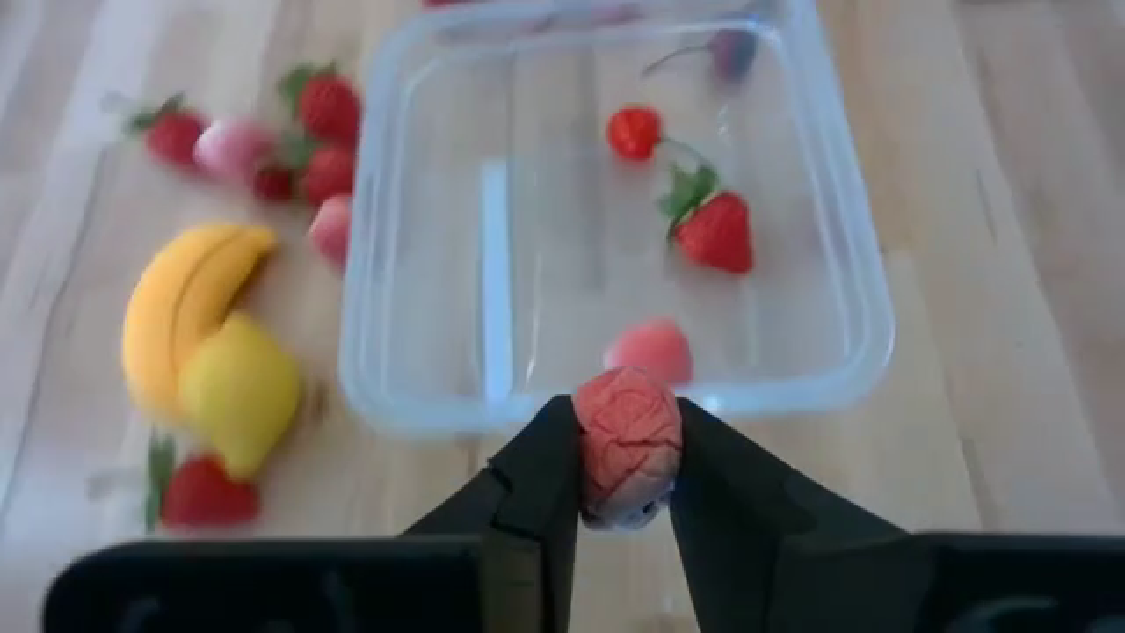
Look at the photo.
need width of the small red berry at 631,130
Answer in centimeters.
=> 2.4 centimeters.
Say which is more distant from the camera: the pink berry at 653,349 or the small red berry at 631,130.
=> The small red berry.
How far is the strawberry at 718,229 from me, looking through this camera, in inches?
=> 8.9 inches.
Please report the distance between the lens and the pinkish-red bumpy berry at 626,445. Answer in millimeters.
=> 91 millimeters.
